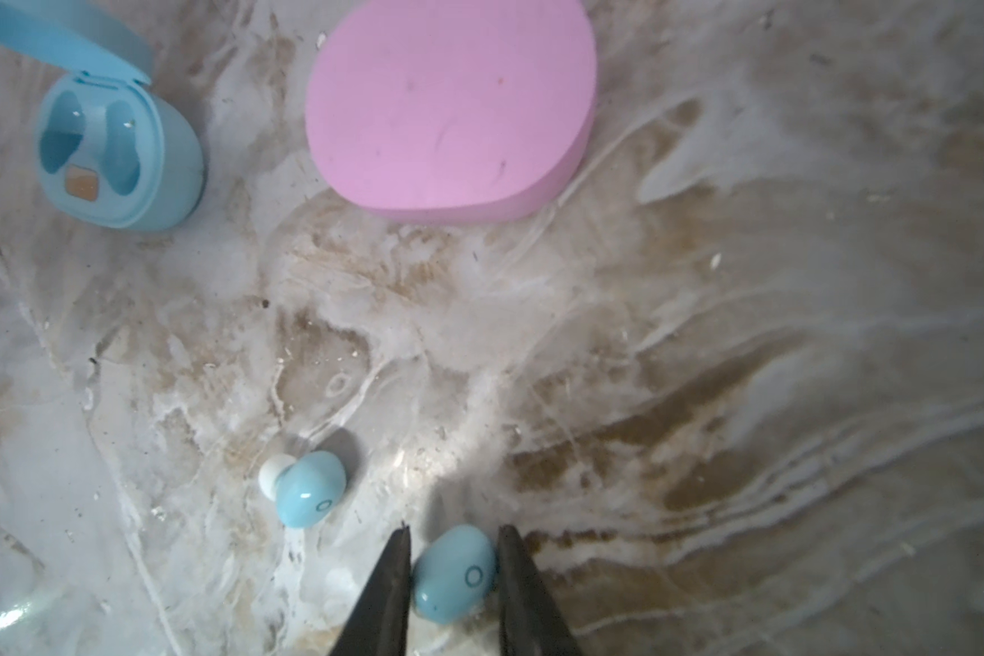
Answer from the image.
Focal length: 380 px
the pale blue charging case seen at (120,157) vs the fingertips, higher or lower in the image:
higher
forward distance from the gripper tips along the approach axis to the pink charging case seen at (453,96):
1.8 cm
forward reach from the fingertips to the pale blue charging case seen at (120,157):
6.1 cm
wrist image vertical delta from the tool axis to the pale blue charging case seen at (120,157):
8.1 cm up
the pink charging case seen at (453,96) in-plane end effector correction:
0.1 cm to the right / 9.2 cm up
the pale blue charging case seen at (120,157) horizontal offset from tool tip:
9.7 cm to the left
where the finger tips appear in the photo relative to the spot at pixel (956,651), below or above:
above
